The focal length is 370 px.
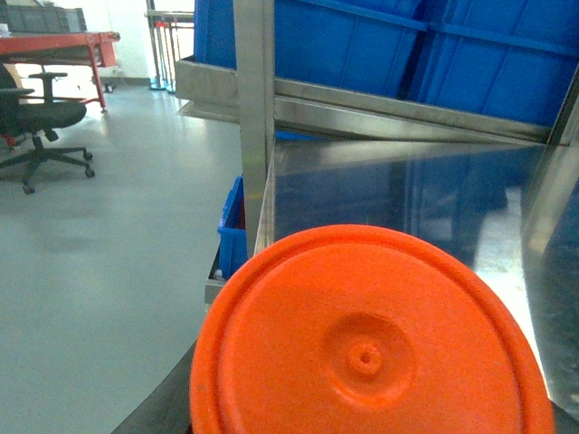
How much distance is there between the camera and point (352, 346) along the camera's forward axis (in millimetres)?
69

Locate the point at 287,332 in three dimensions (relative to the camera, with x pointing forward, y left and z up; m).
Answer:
(0.069, 0.002, -0.020)

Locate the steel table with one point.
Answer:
(398,194)

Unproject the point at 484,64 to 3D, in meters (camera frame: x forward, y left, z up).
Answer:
(0.721, -0.376, 0.321)

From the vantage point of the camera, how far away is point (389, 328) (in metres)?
0.07

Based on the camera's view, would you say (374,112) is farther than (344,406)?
Yes

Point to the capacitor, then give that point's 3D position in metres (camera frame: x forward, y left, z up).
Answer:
[366, 357], at (0.068, -0.013, -0.025)

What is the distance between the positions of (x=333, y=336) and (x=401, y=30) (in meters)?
0.81

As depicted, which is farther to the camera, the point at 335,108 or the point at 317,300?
the point at 335,108

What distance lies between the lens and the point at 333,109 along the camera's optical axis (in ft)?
2.29

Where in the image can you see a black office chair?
(42, 122)

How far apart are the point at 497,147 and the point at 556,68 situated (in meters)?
0.21

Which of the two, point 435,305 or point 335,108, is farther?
point 335,108

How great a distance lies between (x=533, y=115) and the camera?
0.77 meters

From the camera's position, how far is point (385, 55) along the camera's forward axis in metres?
0.76

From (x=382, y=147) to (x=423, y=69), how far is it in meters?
0.23

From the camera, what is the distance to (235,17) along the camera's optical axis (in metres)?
0.59

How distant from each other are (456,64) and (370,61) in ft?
0.56

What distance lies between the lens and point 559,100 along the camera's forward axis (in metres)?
0.76

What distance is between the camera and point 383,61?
769mm
